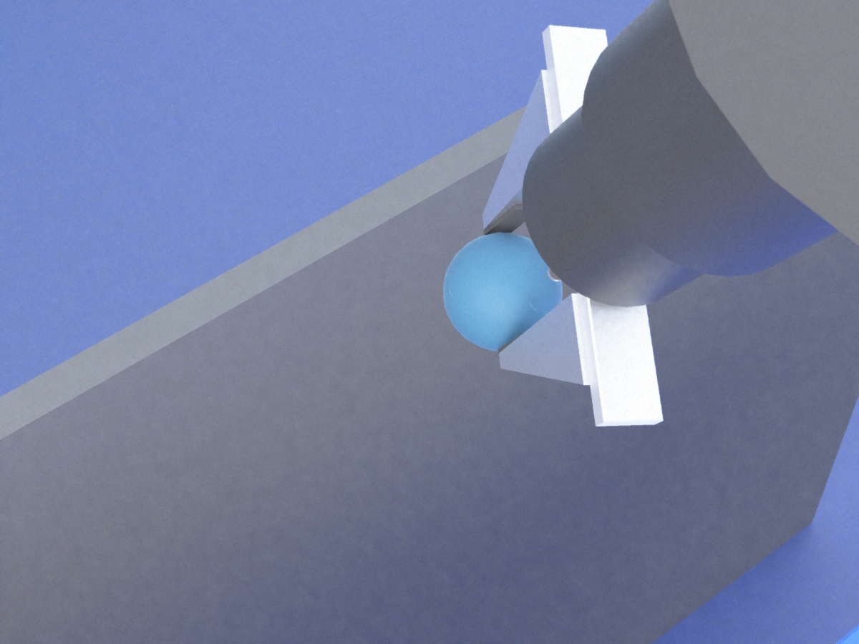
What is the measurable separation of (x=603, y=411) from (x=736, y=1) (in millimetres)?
166

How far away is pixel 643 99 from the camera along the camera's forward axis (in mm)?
341

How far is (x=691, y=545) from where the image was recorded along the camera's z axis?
131.0cm

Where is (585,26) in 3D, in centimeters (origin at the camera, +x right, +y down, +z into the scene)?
(20.8, -39.4, 198.2)

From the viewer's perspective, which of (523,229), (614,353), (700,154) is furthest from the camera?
(523,229)

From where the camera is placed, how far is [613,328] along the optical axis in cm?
42.2

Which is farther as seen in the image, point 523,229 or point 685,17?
point 523,229

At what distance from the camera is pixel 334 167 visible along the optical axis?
5.997 feet

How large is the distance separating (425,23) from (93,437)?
1405mm

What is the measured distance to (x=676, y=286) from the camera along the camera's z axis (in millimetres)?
407

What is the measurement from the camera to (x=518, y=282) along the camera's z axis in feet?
1.567

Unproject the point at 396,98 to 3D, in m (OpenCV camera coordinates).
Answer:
(-0.043, -0.287, 1.902)

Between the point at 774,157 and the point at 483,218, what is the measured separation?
8.69 inches

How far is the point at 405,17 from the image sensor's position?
1999 millimetres

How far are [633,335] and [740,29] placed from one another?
0.528 ft

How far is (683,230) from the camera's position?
0.353m

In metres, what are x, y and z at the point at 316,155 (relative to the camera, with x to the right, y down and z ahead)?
(-0.140, -0.206, 1.841)

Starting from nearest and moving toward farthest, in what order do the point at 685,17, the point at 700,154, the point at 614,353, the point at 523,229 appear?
the point at 685,17
the point at 700,154
the point at 614,353
the point at 523,229

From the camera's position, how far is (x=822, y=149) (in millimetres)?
272

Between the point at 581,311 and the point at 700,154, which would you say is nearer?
the point at 700,154

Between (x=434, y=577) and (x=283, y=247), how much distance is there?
382mm

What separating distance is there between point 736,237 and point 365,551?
1.964 ft
